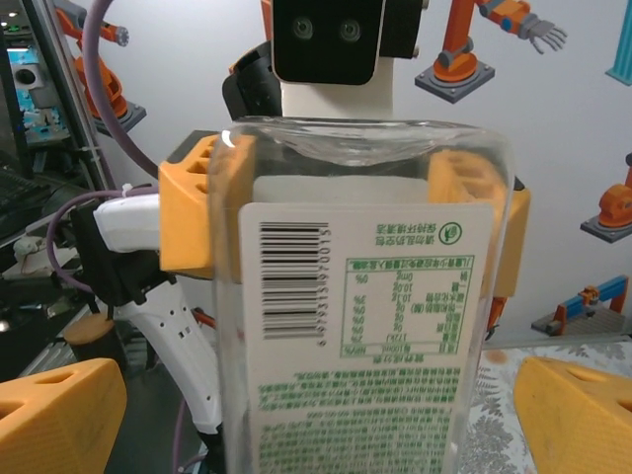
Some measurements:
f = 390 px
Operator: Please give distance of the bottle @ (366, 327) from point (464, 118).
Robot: 64.3 centimeters.
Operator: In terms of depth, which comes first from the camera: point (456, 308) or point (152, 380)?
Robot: Point (456, 308).
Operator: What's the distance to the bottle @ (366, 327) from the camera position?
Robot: 8.6 centimeters.
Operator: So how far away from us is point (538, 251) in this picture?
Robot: 74.8 centimeters.
